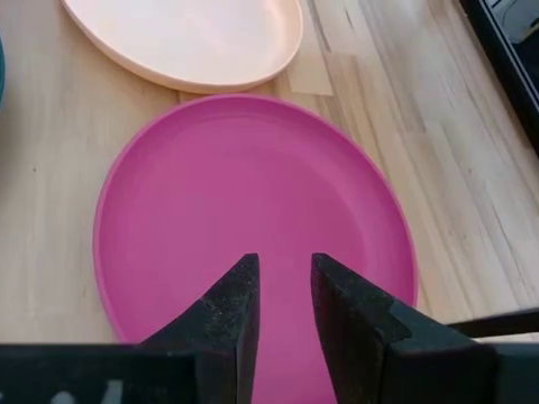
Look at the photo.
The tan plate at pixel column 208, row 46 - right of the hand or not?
No.
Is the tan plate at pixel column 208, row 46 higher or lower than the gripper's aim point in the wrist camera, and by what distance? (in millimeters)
71 mm up.
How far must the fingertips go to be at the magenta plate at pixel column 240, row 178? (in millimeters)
About 136 mm.
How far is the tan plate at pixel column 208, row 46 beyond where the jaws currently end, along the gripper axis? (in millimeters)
About 210 mm.
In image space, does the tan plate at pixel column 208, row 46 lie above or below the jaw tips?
Above.
